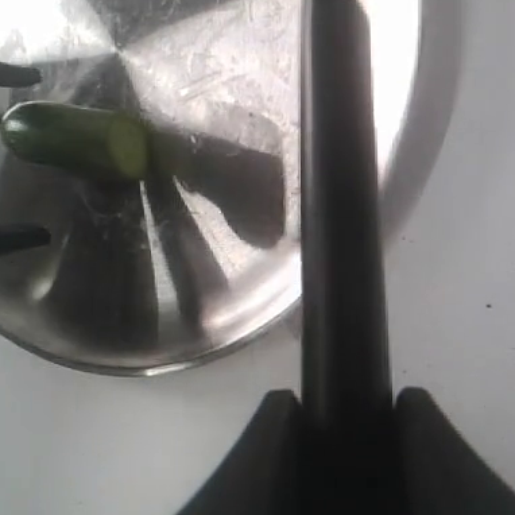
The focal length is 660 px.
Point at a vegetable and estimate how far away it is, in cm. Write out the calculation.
Pixel: (96, 143)
Endpoints: (57, 166), (66, 103)
Size in the image = sqrt((66 - 57)**2 + (166 - 103)**2) = 64 px
Physical size ~ 2.6 cm
Distance = focal length * physical size / size in the image = 660 * 2.6 / 64 = 26.8 cm
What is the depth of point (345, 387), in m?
0.11
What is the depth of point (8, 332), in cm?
31.2
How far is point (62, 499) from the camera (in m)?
0.31
